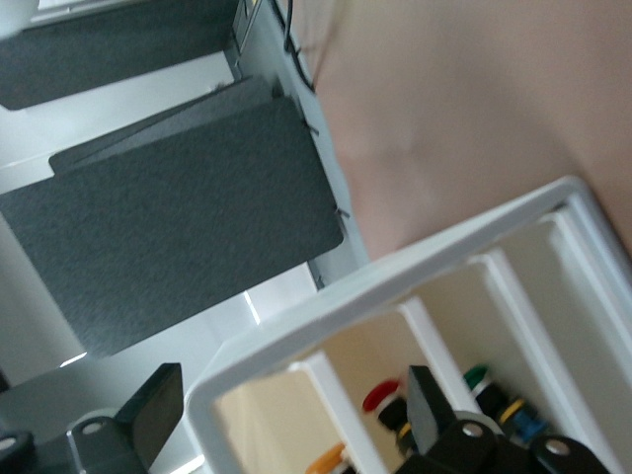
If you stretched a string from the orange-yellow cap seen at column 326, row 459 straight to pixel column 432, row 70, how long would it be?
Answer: It comes to 13.5 inches.
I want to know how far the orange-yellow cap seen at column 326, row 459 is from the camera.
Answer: Close to 10.2 inches.
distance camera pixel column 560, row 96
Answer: Its depth is about 10.2 inches.
